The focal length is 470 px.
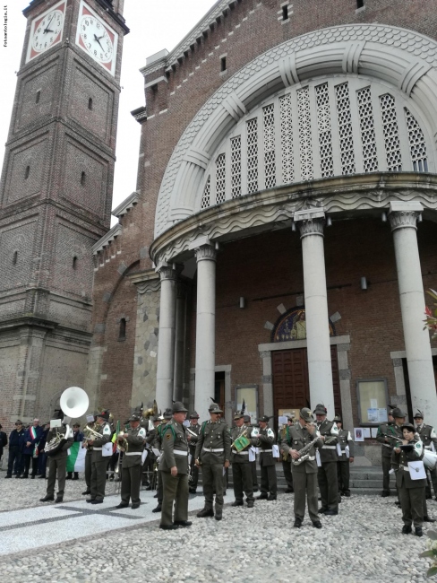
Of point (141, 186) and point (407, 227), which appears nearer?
point (407, 227)

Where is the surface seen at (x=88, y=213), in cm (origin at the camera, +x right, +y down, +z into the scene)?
(-662, -394, 2408)

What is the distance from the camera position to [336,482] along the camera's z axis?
28.2 feet

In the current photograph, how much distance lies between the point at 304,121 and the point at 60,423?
42.0 ft

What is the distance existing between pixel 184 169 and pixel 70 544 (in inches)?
605

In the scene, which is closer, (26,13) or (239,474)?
(239,474)

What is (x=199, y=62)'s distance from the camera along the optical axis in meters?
20.6

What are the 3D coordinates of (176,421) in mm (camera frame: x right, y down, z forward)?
(-686, 2132, 7809)

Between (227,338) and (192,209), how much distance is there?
5.25 metres

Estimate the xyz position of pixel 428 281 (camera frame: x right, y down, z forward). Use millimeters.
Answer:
(6660, -327, 15031)

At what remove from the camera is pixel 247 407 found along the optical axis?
17.2m

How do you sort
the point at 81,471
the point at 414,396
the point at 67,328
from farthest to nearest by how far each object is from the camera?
the point at 67,328
the point at 81,471
the point at 414,396

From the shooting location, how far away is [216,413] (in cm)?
856

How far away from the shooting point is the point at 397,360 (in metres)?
15.0

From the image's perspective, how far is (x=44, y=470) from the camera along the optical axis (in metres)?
15.8

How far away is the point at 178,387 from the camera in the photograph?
18281mm

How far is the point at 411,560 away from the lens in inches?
219

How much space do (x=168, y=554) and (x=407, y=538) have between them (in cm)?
332

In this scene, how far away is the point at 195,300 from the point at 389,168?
8.83m

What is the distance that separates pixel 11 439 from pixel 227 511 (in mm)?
10390

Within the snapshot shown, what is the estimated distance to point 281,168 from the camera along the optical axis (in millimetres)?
16703

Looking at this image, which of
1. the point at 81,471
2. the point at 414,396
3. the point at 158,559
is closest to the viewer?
the point at 158,559

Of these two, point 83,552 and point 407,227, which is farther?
point 407,227
